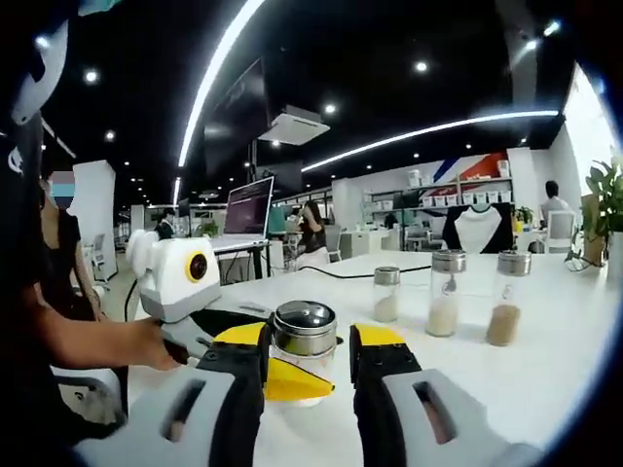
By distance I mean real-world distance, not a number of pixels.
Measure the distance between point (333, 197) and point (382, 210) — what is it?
1.461 meters

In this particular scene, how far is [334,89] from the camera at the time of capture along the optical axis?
8.281 ft

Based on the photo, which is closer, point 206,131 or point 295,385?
point 295,385

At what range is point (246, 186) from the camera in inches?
34.73

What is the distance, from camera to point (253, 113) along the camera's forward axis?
631 millimetres

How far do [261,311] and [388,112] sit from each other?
12.946 feet

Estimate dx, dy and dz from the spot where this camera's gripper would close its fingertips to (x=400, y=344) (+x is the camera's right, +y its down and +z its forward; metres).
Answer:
(0.029, -0.006, -0.052)

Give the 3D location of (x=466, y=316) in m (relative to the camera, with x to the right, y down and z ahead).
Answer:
(0.273, 0.144, 0.260)

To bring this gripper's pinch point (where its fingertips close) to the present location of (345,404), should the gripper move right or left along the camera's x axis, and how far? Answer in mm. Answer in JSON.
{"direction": "right", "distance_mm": 22}

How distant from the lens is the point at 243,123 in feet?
2.237

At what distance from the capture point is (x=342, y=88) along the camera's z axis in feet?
8.109

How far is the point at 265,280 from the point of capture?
0.647 m

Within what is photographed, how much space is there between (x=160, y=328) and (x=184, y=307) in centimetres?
3.6

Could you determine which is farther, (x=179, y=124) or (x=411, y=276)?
(x=179, y=124)

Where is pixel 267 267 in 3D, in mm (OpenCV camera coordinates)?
(-409, 323, 1968)

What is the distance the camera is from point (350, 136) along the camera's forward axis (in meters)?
4.114

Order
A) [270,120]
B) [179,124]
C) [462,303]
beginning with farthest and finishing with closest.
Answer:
[179,124]
[270,120]
[462,303]

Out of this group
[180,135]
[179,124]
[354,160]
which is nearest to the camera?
[179,124]

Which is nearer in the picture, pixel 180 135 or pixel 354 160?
pixel 180 135

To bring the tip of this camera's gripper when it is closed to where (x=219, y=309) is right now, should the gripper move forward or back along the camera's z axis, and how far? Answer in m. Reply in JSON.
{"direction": "forward", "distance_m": 0.043}

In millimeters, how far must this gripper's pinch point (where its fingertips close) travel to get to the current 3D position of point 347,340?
180

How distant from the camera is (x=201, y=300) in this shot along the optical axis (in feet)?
0.518

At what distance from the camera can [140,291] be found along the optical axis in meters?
0.130

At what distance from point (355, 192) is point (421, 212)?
204.9cm

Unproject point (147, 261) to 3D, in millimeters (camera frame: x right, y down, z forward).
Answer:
(-129, 22, 127)

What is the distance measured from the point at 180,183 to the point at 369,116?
5.231 metres

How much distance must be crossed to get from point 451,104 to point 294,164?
3.045 metres
